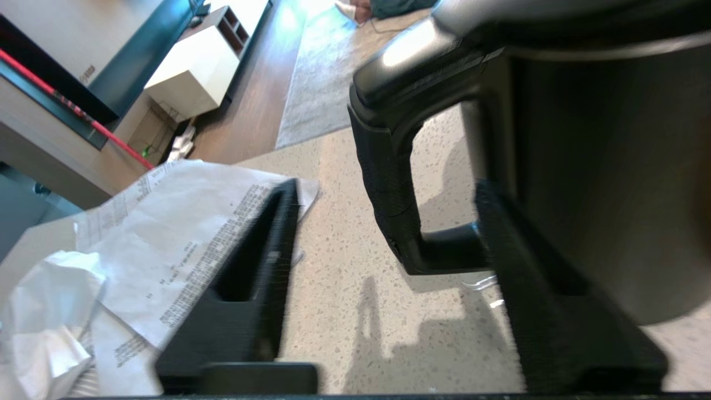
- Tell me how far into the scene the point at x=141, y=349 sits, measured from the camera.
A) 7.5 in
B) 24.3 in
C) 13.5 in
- C
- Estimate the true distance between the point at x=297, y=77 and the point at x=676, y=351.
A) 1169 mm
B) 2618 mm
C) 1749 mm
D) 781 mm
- B
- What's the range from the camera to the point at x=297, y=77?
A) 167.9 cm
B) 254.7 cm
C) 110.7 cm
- B
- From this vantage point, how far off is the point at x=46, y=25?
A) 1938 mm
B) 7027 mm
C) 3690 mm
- A
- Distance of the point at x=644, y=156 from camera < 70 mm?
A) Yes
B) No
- B
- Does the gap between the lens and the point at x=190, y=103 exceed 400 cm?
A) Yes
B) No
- B
